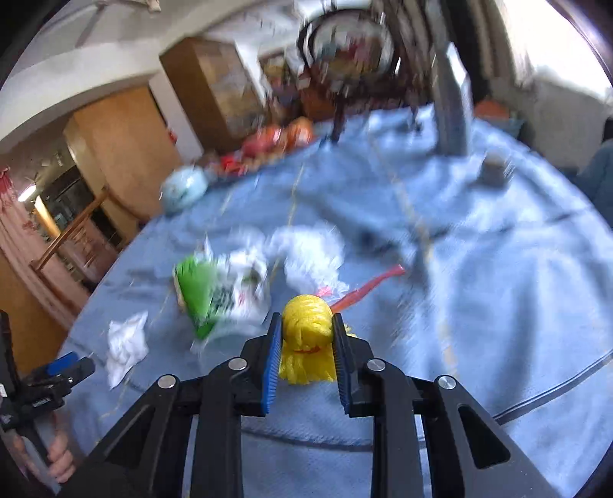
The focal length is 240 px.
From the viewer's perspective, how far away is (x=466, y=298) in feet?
0.47

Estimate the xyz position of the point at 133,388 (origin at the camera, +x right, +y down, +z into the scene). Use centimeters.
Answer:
(-18.2, 13.3, 16.8)

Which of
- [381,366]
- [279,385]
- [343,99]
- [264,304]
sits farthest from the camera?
[343,99]

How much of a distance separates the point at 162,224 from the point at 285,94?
4.74 metres

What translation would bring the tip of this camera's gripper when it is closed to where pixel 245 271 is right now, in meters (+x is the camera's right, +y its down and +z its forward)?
(-0.045, -0.029, 0.031)

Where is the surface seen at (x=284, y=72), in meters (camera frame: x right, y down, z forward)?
(-0.501, -3.749, 3.598)

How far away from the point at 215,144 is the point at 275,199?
7.407 feet

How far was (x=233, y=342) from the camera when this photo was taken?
181 millimetres

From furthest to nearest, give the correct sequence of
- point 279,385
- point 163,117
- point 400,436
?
point 163,117 > point 279,385 > point 400,436

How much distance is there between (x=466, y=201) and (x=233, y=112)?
261.5cm

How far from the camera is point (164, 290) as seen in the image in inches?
10.86

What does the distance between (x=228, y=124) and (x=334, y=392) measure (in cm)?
250.0

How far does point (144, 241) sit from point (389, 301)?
0.54 metres

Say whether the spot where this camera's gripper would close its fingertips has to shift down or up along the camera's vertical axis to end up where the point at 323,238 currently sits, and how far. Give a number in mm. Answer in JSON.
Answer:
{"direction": "up", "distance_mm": 55}

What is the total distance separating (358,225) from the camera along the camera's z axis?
23.3cm

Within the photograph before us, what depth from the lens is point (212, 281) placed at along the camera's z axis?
14.8 cm

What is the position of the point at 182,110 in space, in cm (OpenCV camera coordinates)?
(-132.5, -157.2, 182.9)

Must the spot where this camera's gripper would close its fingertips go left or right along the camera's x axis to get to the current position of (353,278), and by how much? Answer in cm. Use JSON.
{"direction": "right", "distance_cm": 3.6}

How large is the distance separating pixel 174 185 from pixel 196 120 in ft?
6.92

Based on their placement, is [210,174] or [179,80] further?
[179,80]

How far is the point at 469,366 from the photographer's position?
0.357 ft

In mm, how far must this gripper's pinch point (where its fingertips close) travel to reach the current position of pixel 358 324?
46

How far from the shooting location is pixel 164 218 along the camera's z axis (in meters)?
0.52

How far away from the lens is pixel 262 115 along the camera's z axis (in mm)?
2775

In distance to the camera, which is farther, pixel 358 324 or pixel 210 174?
pixel 210 174

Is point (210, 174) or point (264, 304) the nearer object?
point (264, 304)

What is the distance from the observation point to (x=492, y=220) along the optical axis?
0.602ft
